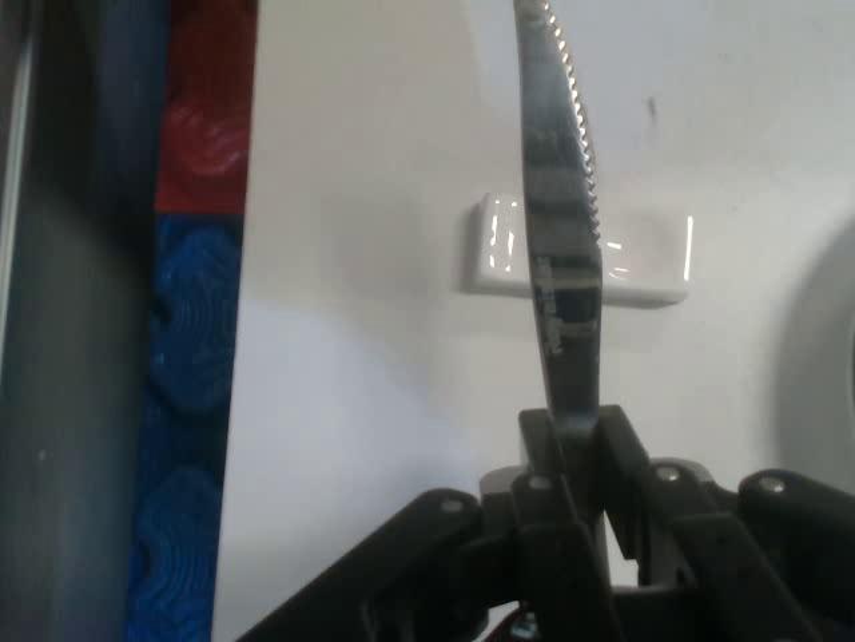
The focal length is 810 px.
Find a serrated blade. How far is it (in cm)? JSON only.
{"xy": [565, 257], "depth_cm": 15.5}
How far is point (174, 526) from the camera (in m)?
0.508
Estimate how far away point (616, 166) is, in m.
0.297
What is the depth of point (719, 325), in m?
0.289
